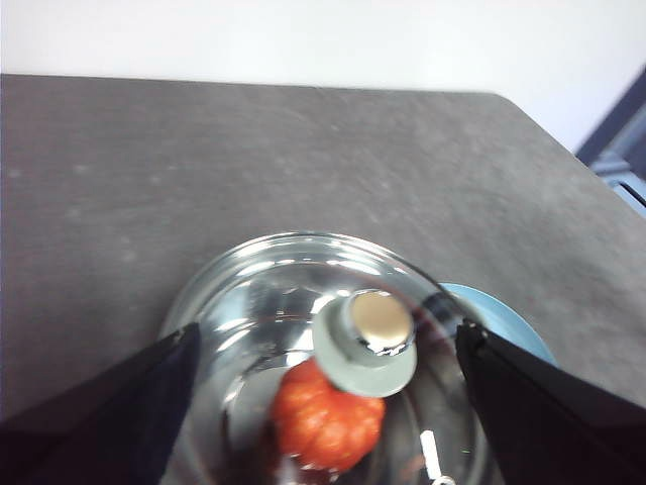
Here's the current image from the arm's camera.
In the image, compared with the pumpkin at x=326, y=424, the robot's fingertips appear higher.
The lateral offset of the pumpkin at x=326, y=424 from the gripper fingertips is 0.1 inches left.
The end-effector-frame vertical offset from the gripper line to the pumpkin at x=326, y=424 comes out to 5.5 inches down.
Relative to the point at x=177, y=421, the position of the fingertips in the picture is higher.
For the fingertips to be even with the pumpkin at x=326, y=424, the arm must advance 4.7 inches.
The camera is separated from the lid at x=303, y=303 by 15.2 inches.
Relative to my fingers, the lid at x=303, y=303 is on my left.
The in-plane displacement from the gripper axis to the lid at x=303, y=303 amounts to 0.9 inches left and 4.4 inches down.
